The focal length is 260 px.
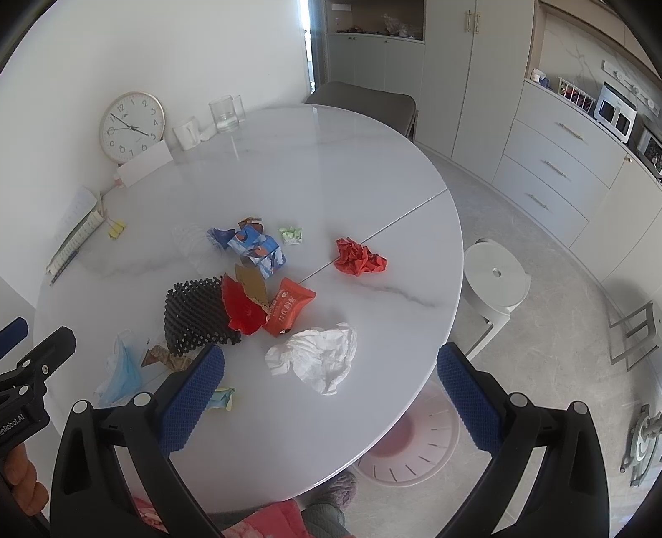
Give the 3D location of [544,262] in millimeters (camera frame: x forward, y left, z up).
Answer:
(1260, -1398, 52)

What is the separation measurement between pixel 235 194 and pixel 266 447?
1.601 feet

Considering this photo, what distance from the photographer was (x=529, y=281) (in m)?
0.714

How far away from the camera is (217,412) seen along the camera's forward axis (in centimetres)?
27.7

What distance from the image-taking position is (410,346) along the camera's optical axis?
0.321 m

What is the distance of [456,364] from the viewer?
8.9cm

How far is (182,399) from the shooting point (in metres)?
0.070

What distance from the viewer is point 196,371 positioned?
84mm

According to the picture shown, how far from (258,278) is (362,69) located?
98.15 inches

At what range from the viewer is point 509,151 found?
1.341 metres

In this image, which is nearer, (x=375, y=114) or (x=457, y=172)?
(x=375, y=114)

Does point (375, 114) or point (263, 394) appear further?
point (375, 114)

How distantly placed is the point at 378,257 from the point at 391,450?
22.18 inches

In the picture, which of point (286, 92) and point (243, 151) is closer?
point (243, 151)

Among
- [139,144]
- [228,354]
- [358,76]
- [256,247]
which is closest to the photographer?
[228,354]

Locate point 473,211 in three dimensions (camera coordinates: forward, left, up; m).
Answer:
(1.521, -0.966, 0.388)

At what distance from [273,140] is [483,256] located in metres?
0.777

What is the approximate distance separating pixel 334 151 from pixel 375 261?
370 millimetres

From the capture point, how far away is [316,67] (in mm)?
2245

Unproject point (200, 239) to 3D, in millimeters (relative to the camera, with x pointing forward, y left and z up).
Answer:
(454, 254, 59)

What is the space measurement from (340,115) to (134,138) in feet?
2.310

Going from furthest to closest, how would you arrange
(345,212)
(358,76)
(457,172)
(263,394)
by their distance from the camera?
(358,76) → (457,172) → (345,212) → (263,394)

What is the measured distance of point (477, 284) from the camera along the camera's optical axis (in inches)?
28.55
